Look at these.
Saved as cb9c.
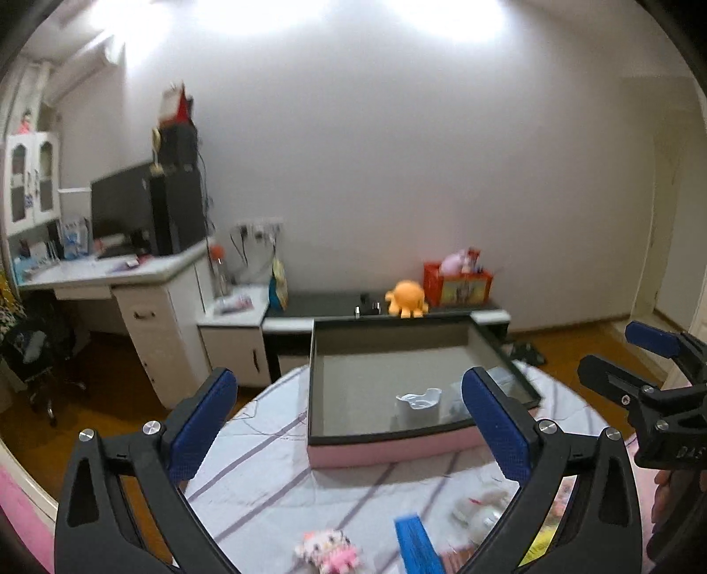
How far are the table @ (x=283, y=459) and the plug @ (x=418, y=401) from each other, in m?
0.163
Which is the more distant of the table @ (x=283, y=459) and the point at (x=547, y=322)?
point at (x=547, y=322)
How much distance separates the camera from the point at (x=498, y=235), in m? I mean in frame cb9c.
1.373
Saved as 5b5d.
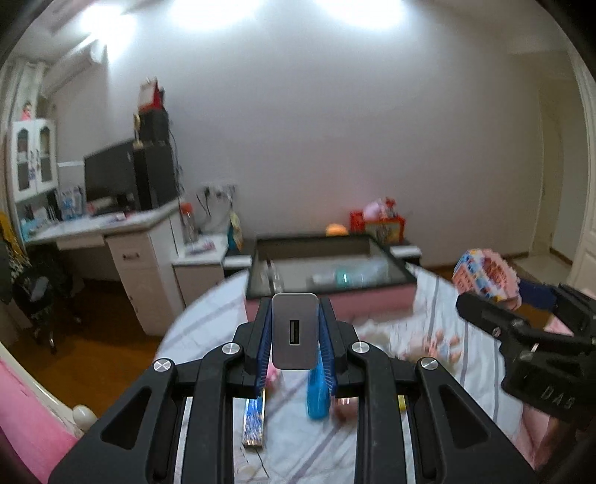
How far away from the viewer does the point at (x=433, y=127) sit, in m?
1.282
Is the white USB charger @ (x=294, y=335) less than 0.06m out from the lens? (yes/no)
no
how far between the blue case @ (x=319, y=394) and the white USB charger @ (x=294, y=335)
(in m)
0.148
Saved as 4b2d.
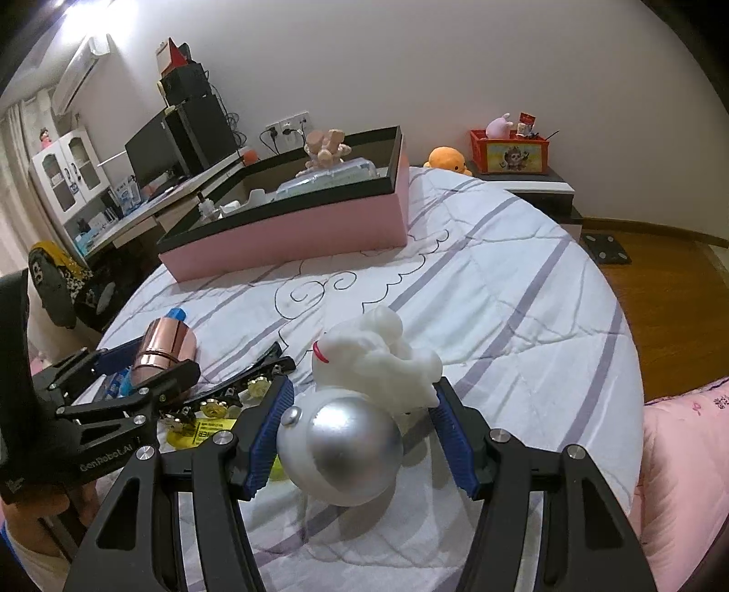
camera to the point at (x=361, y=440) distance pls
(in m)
0.080
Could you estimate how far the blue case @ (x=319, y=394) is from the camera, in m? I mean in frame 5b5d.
0.201
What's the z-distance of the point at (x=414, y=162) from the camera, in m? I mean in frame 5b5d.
1.384
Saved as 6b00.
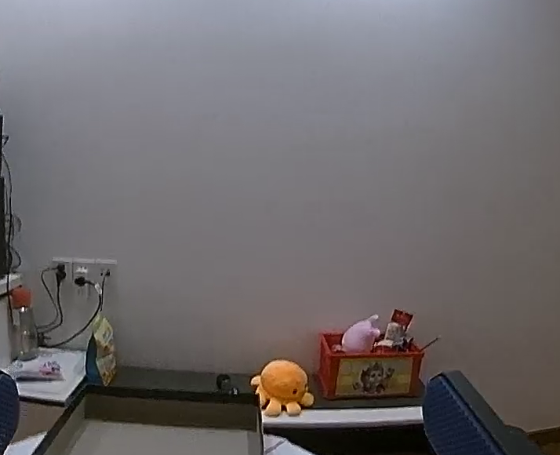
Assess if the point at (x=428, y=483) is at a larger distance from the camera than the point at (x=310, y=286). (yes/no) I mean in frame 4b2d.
no
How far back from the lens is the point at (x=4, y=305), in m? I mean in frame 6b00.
1.419
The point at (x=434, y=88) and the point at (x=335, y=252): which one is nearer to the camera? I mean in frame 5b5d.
point at (x=335, y=252)
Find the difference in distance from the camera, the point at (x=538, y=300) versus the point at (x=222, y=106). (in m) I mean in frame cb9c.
0.551
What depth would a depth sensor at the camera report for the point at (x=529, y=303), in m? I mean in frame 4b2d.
0.141
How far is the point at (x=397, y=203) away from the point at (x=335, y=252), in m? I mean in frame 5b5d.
1.195
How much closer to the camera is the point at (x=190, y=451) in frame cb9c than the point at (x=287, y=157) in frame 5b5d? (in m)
1.273
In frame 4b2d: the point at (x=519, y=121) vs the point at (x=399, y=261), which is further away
point at (x=519, y=121)
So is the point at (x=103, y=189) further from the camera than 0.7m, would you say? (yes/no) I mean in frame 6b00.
yes
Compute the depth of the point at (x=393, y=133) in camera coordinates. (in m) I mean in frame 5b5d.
1.302
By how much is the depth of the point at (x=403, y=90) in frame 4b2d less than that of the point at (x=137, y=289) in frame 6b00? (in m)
0.683
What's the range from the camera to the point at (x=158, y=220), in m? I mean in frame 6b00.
1.600
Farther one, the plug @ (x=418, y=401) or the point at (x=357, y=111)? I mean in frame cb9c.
point at (x=357, y=111)
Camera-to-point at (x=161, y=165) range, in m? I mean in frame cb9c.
0.853
